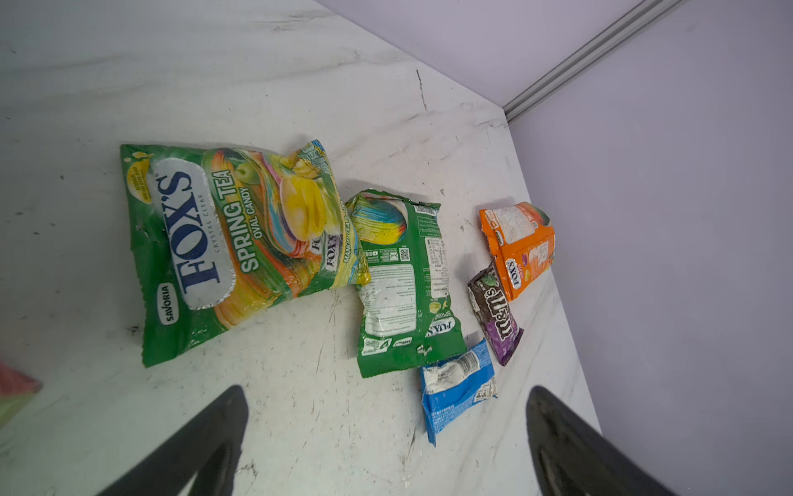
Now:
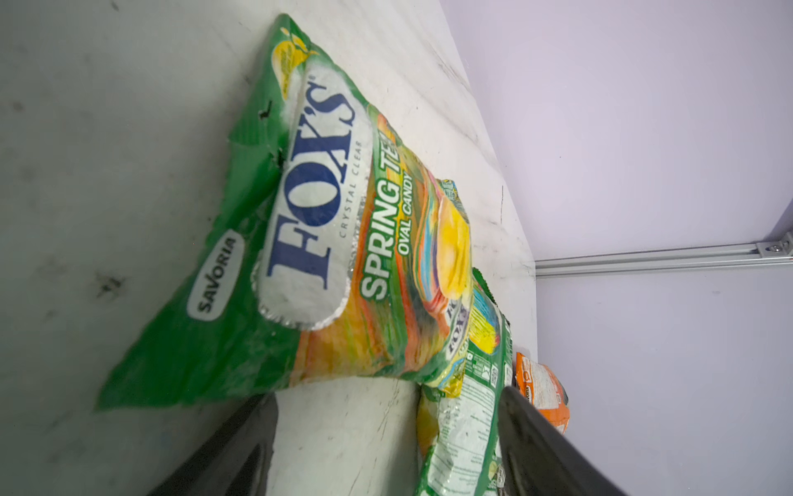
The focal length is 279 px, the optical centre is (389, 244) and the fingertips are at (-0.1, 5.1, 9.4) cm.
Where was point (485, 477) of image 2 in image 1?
[427, 313]
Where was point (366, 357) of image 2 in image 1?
[259, 299]
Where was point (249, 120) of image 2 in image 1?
[134, 235]
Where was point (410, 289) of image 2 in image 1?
[273, 253]
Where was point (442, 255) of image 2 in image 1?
[292, 219]
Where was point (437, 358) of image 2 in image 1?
[320, 274]
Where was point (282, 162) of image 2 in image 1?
[164, 238]
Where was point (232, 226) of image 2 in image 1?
[160, 281]
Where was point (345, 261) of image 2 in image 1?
[225, 262]
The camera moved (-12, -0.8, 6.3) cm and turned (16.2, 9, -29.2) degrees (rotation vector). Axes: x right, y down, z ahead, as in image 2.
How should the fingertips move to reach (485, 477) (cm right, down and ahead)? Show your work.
Match in image 1: (427, 313)
Lens distortion: small
With the camera's turn undone = (427, 313) rotated by (-16.2, -9, 29.2) degrees = (322, 402)
Parallax in x = 322 - 485 = -163 px
Pixels from centre = 322 - 389 = -67 px
Depth = (focal length × move right - pixels from centre × move ahead) / parallax = (279 × (-12) - (-67) × 6.3) / (-163) = (-3348 - (-422.1)) / (-163) = -2925.9 / (-163) = 18.0 cm
Right of the camera ≈ 6.3 cm
Down from the camera ≈ 14.1 cm
Offset = (right, down, depth) - fingertips = (6.3, 14.1, 18.0) - (-0.1, 5.1, 9.4) = (6.4, 9.0, 8.6) cm
Would closing now pinch that exact spot? no
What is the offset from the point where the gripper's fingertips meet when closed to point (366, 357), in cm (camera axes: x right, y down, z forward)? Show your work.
Match in image 1: (259, 299)
Lens distortion: small
With the camera's turn undone = (259, 299) rotated by (-16.2, -9, 29.2) degrees = (157, 296)
Parallax in x = 157 - 366 = -209 px
Pixels from centre = 157 - 389 = -232 px
Depth = (focal length × move right - pixels from centre × move ahead) / parallax = (279 × (-12) - (-232) × 6.3) / (-209) = (-3348 - (-1461.6)) / (-209) = -1886.4 / (-209) = 9.0 cm
Right of the camera ≈ -0.7 cm
Down from the camera ≈ 3.4 cm
Offset = (right, down, depth) - fingertips = (-0.7, 3.4, 9.0) - (-0.1, 5.1, 9.4) = (-0.6, -1.7, -0.4) cm
Would closing now pinch that exact spot? maybe
